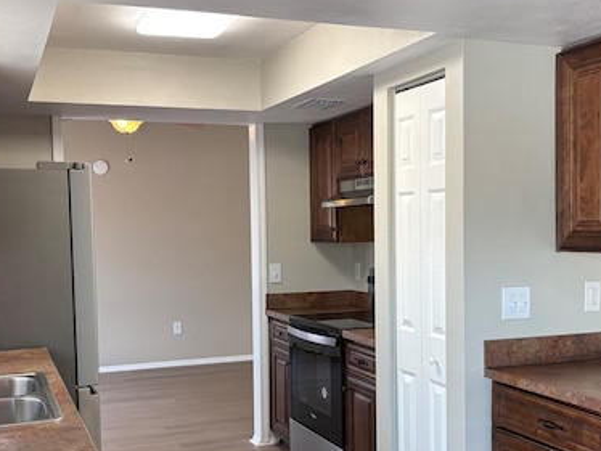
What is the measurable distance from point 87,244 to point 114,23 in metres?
1.06

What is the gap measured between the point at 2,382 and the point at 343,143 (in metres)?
2.50

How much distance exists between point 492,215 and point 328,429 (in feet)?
5.66

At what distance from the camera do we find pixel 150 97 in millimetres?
4223

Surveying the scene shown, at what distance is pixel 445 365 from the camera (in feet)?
9.65

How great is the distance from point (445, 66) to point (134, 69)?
195 cm

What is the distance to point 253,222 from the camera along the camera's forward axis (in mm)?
5103

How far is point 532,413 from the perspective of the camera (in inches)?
102

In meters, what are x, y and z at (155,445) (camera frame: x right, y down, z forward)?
(-0.97, 1.47, 4.94)

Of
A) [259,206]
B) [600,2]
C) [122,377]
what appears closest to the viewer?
[600,2]

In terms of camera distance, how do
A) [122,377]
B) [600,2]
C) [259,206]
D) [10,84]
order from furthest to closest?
[122,377]
[259,206]
[10,84]
[600,2]

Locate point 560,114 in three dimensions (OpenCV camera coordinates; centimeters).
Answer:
(99, -42, 291)

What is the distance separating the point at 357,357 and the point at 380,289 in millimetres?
508

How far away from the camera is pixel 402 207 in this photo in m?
3.30

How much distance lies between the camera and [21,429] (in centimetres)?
217

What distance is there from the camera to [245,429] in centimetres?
532

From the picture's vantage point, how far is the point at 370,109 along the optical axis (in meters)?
4.27

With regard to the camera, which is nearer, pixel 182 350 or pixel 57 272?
pixel 57 272

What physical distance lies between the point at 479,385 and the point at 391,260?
747mm

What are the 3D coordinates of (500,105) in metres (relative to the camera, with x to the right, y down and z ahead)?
(0.75, -0.45, 2.87)

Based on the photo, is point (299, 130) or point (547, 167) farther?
point (299, 130)

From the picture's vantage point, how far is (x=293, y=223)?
5047mm
